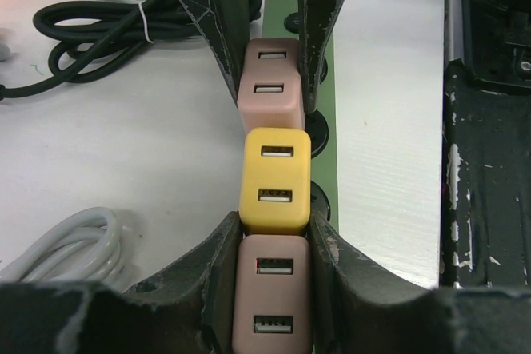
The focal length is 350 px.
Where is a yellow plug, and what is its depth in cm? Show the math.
Pixel: (276, 168)
Edges: (274, 233), (276, 128)
Size in the image = √((276 - 274)² + (233 - 128)²) = 105 px
Physical size ≈ 4.1 cm
Distance from the camera = focal length × physical size / size in the image = 350 × 4.1 / 105 = 13.7 cm
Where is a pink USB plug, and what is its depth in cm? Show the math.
Pixel: (269, 96)
Edges: (240, 86), (299, 82)
Size in the image = √((299 - 240)² + (86 - 82)²) = 59 px
Physical size ≈ 2.5 cm
Distance from the camera = focal length × physical size / size in the image = 350 × 2.5 / 59 = 14.8 cm
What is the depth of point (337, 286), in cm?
7.4
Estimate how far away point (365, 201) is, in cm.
21.2
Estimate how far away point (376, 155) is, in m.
0.228
